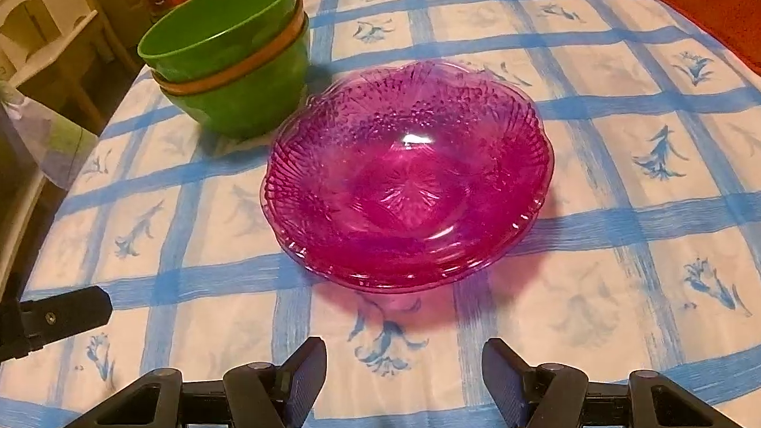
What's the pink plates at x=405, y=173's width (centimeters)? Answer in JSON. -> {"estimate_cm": 18.2}
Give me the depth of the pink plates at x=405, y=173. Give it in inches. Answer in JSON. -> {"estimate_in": 12.3}
